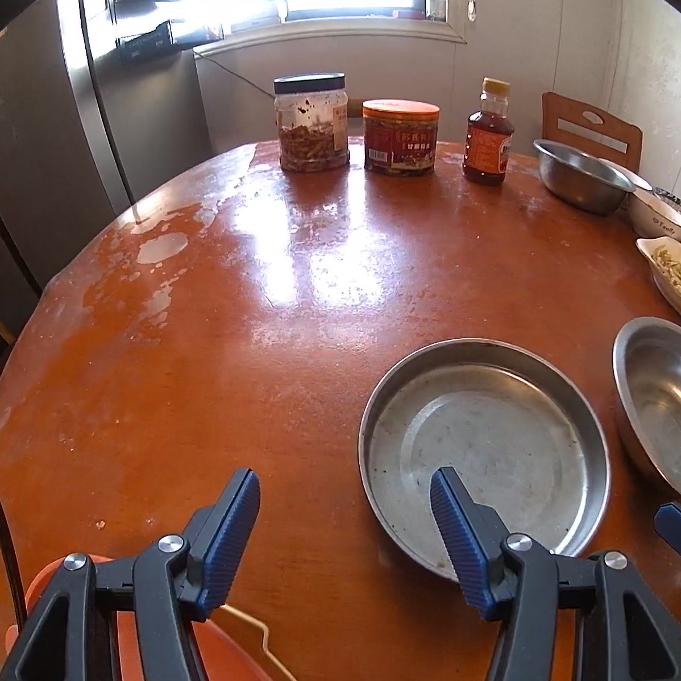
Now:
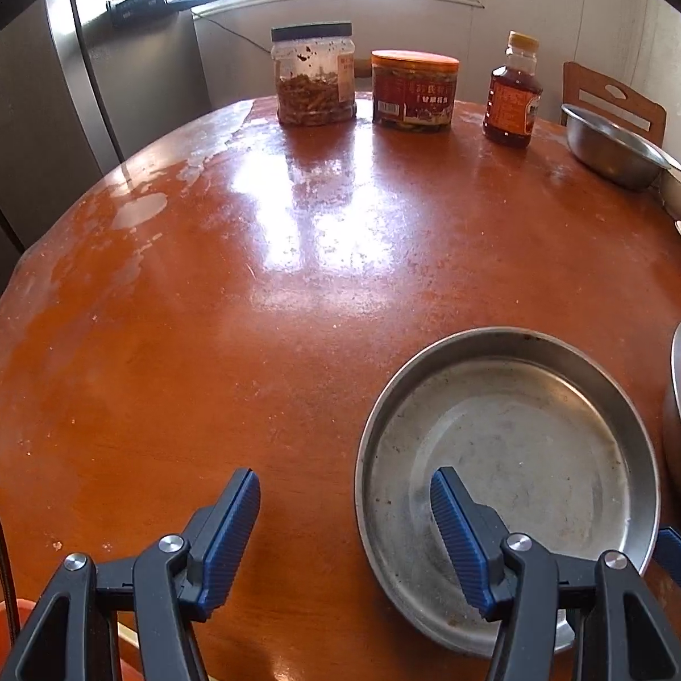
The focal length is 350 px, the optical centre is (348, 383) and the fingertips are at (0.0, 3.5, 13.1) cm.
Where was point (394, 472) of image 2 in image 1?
[388, 449]
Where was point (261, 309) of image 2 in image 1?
[278, 332]
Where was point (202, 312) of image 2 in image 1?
[229, 334]
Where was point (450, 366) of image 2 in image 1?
[428, 371]
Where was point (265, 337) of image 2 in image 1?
[282, 353]
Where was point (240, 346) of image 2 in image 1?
[261, 360]
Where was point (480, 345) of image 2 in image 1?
[451, 354]
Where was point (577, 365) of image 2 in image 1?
[533, 366]
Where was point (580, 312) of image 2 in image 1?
[542, 324]
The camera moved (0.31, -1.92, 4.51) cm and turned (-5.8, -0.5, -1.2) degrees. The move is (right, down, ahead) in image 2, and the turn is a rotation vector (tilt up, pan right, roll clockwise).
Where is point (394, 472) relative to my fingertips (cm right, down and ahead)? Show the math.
In image 1: (388, 449)
Lens distortion: small
Without the rotation = (388, 449) rotated by (5.8, 0.5, 1.2) degrees = (390, 414)
Parallax in y = 414 - 472 = -58 px
Pixels from centre = 414 - 383 = 31 px
Depth = (focal length * move down - pixels from centre * move ahead) / parallax = (350 * (-1.92) - 31 * 4.51) / (-58) = (-672 - 139.81) / (-58) = -811.81 / (-58) = 14.0 cm
Right of the camera: about 1.9 cm
Down from the camera: about 3.7 cm
Offset = (right, down, depth) - fingertips = (1.9, 3.7, 14.0) - (0.0, 3.5, 13.1) = (1.9, 0.2, 0.9) cm
Would closing now pinch that exact spot? maybe
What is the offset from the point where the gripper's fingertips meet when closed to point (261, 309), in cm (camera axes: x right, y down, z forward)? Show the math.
In image 1: (278, 332)
Lens distortion: too large to triangulate
Depth: about 18.2 cm
Right of the camera: about -4.7 cm
Down from the camera: about -4.0 cm
Offset = (right, down, depth) - fingertips = (-4.7, -4.0, 18.2) - (0.0, 3.5, 13.1) = (-4.7, -7.5, 5.1) cm
Would closing now pinch that exact spot? no
